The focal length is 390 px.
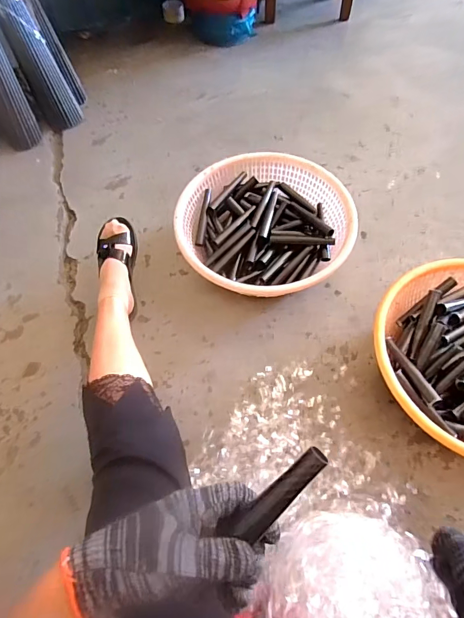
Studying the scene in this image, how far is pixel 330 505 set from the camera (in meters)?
0.676

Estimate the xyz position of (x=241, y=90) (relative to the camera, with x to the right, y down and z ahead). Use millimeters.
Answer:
(29, -708, 1262)

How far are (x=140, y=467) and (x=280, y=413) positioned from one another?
0.325m

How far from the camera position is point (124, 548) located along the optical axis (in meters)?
0.259

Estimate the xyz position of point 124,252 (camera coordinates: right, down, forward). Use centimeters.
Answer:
(-23.5, -12.4, 85.8)

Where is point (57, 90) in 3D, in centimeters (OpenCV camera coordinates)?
(-52.4, -65.9, 117.5)

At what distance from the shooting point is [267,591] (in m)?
0.581

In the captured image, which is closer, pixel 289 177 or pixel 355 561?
pixel 355 561

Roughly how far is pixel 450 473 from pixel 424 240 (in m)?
0.552

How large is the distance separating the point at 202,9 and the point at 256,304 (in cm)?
108.8

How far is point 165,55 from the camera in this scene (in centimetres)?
141.6

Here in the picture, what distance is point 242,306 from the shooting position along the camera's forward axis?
91.7 cm

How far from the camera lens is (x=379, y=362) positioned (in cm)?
71.8

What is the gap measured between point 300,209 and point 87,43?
120.6 centimetres

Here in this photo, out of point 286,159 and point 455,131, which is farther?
point 455,131

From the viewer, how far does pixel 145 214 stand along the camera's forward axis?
3.469 ft

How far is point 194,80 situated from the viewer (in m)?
1.309

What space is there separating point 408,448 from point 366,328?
25.7 centimetres

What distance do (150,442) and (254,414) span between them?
0.276m

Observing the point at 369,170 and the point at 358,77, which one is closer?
the point at 369,170

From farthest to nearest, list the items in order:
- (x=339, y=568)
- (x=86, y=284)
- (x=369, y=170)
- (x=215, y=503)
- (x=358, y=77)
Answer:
1. (x=358, y=77)
2. (x=369, y=170)
3. (x=86, y=284)
4. (x=339, y=568)
5. (x=215, y=503)

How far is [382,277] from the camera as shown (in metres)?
0.928

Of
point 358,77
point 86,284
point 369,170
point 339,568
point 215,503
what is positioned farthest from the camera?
point 358,77
